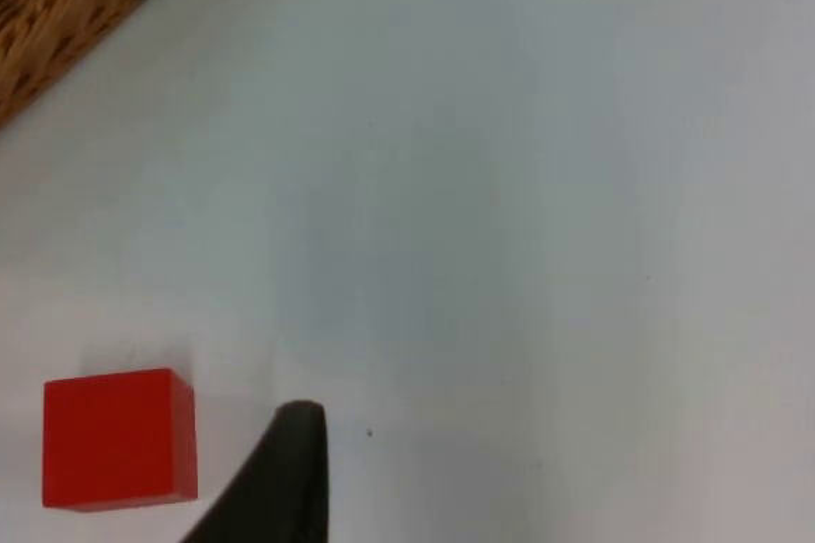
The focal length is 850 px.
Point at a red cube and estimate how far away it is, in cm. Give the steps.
Location: (118, 431)
Edges: (44, 443), (194, 436)
Span in pixels = sqrt((194 - 44)^2 + (443 - 436)^2) = 150 px
Physical span: about 5.9 cm
Distance = focal length * physical span / span in pixels = 850 * 5.9 / 150 = 33.4 cm
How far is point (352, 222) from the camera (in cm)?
40.9
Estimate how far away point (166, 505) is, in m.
0.362
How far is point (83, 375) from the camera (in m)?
0.383
